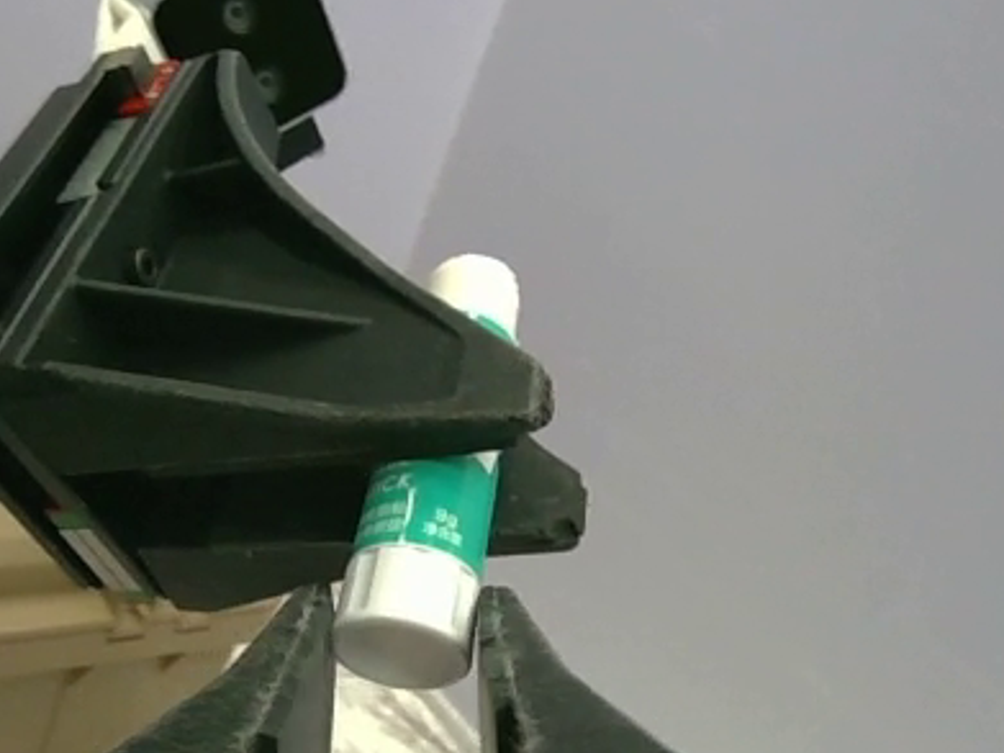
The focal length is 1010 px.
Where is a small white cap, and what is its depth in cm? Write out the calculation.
Location: (473, 281)
Edges: (441, 267), (519, 304)
Apparent size = √((519 − 441)² + (304 − 267)²) = 86 px
Real size ≈ 1.5 cm
Depth = focal length × real size / apparent size = 1010 × 1.5 / 86 = 17.6 cm
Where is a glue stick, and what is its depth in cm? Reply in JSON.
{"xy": [404, 625], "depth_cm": 13.3}
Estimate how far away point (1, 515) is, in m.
0.49
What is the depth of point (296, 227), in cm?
17.6
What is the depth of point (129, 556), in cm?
17.9
